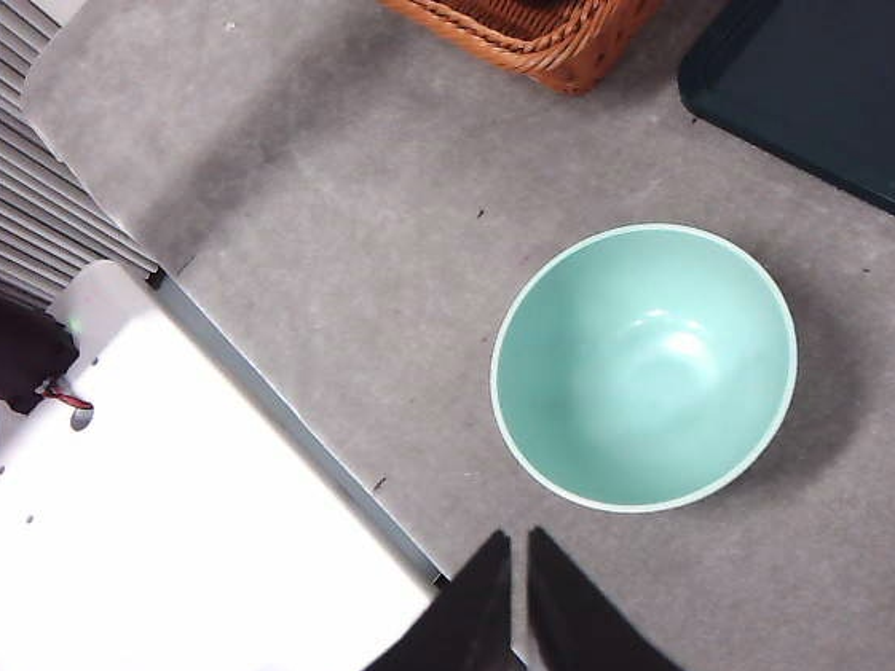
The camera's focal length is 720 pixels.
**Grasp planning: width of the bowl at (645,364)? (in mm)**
about 123 mm

